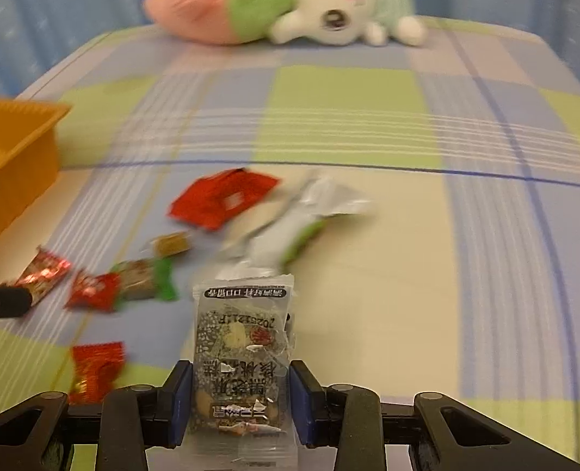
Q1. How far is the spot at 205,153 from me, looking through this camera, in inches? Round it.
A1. 13

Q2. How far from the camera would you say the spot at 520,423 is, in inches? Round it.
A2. 6

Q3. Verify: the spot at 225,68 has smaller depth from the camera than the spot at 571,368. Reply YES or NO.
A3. NO

